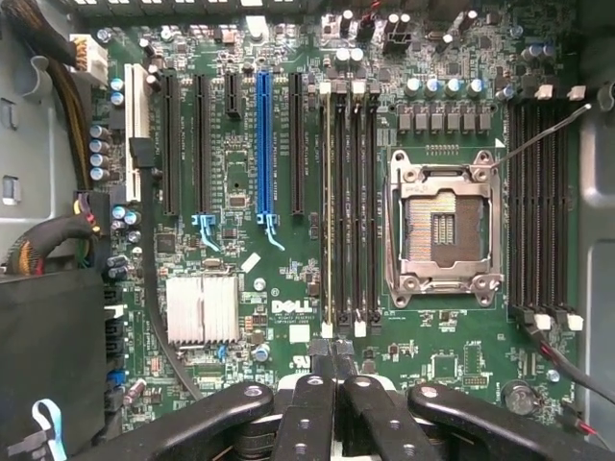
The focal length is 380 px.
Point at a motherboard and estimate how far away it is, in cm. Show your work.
Pixel: (253, 100)
Edges: (113, 217), (575, 211)
Span in the image = √((575 - 113)² + (217 - 211)²) = 462 px
Real span ≈ 30.6 cm
Depth = focal length × real span / span in the image = 380 × 30.6 / 462 = 25.2 cm
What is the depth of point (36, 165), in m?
0.211
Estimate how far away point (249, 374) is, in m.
0.253
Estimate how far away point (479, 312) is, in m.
0.253
